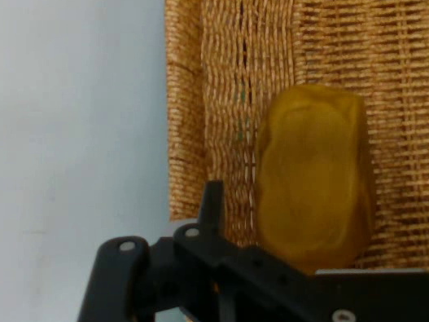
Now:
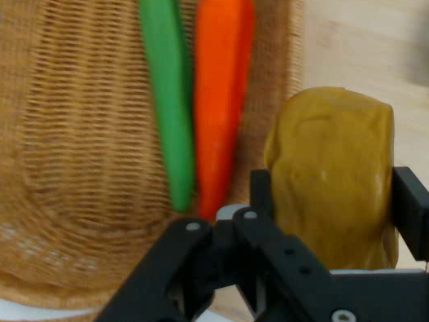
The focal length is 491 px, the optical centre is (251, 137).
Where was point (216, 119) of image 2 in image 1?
out of view
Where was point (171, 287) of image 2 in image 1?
on the gripper
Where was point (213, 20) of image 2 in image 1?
out of view
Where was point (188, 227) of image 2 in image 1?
on the gripper
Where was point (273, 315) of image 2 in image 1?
on the gripper
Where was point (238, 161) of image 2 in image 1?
out of view
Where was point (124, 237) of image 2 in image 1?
out of view
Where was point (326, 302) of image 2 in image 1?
on the gripper
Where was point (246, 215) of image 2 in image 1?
on the gripper
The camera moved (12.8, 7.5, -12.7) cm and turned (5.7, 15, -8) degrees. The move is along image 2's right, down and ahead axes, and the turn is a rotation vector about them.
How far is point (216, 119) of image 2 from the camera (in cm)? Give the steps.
In image 1: out of view, so can't triangulate
Estimated depth ≈ 33.4 cm
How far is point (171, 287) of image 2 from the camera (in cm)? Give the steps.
In image 1: it moves with the camera, so can't triangulate
Estimated depth ≈ 11.5 cm
